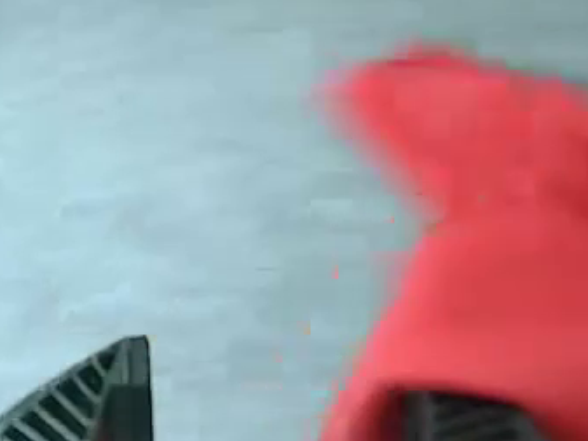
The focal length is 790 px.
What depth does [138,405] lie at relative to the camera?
11.8 cm

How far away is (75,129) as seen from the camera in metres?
0.366

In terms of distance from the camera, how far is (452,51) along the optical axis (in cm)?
30.4

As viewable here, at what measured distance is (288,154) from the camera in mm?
321

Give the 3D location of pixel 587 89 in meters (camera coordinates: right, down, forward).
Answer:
(0.099, -0.044, 0.283)

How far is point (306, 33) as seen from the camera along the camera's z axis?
32.9 centimetres

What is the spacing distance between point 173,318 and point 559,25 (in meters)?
0.182

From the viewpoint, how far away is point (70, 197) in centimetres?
35.9

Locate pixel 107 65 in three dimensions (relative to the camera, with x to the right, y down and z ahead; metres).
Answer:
(-0.088, -0.074, 0.366)

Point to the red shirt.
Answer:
(566,258)

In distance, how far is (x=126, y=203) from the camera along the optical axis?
34.7cm

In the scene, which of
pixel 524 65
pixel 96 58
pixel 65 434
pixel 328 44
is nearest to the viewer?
pixel 65 434

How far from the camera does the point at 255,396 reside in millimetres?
304

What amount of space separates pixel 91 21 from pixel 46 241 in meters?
0.109

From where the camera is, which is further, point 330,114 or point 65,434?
point 330,114

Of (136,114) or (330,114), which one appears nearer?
(330,114)

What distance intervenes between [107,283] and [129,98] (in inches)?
3.39

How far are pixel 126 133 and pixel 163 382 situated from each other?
0.115 metres
